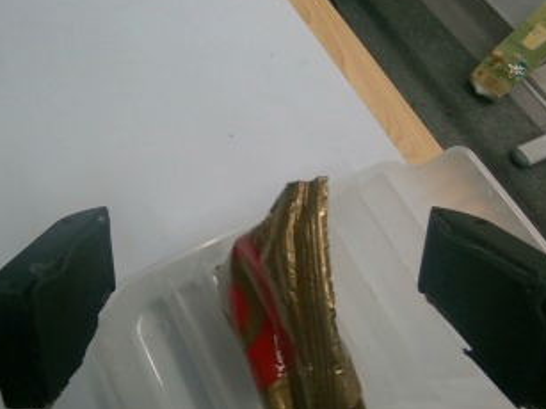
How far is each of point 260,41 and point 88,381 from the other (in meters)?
0.31

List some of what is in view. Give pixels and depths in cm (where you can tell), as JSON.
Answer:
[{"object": "gold-and-red packet", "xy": [292, 294], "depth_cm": 9.0}, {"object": "clear plastic tub", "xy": [425, 171]}]

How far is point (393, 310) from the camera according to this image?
0.894 ft

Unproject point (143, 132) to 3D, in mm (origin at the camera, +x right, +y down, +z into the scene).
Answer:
(-103, -57, 297)

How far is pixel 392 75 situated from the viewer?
1.30 meters

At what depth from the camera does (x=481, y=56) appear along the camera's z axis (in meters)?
1.40

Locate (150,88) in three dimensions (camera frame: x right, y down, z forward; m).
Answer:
(-0.103, -0.098, 0.315)

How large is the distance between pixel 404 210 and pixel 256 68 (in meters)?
0.18

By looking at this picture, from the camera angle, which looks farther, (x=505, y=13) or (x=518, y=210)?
(x=505, y=13)

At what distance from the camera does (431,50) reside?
1386 mm

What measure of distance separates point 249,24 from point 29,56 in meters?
0.20

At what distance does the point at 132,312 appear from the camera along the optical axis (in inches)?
9.62

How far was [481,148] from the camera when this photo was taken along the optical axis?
1269 millimetres

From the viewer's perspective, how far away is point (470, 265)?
83mm

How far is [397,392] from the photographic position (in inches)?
10.52

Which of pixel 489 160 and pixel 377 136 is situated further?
pixel 489 160

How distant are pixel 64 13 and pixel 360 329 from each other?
0.36 metres
